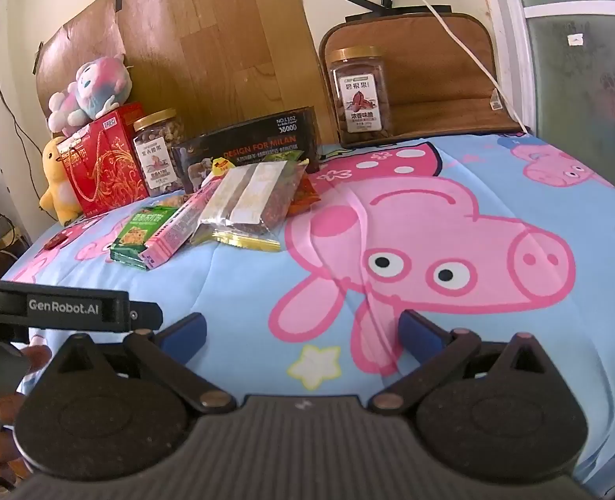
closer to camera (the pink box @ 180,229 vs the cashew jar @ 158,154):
the pink box
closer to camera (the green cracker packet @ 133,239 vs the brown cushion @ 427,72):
the green cracker packet
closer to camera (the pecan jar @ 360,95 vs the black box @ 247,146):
the black box
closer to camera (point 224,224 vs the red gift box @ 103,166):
point 224,224
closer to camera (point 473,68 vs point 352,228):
point 352,228
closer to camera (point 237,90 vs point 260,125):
point 260,125
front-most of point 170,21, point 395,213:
point 395,213
